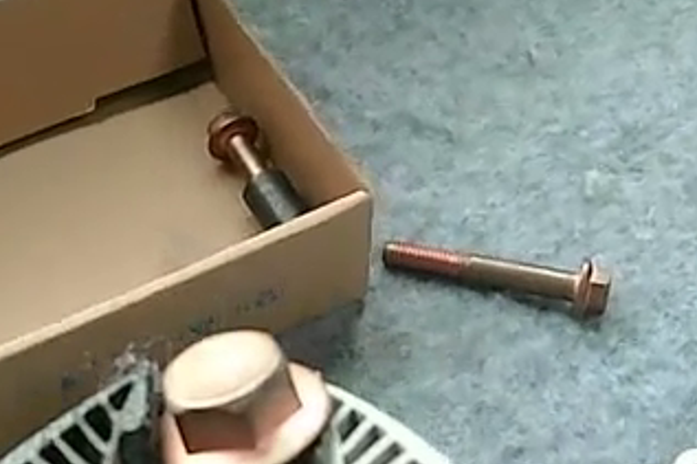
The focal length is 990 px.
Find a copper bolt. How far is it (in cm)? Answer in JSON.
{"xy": [581, 286], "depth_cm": 31.9}
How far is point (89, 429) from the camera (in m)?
0.118
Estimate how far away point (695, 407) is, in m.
0.306
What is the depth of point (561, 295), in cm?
32.6
